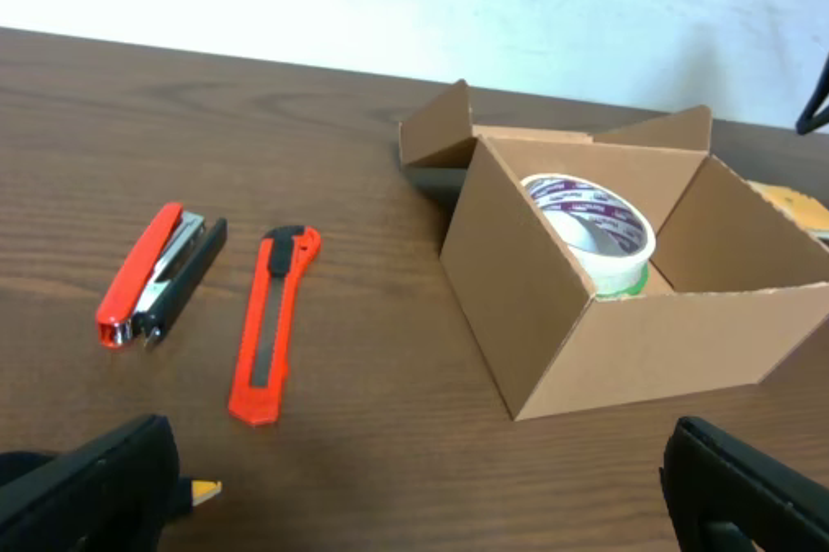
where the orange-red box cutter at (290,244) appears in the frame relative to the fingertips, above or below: above
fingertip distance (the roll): 27.6 cm
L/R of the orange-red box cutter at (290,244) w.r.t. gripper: left
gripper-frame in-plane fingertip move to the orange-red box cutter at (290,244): 8.1 cm to the left, 6.9 cm down
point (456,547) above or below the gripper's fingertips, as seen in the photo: below
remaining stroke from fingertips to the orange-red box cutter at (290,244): 23.9 cm
